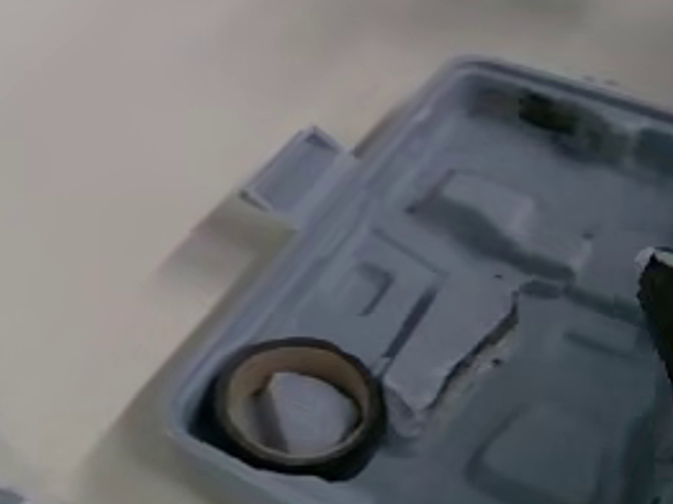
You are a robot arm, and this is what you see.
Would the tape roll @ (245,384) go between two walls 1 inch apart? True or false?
False.
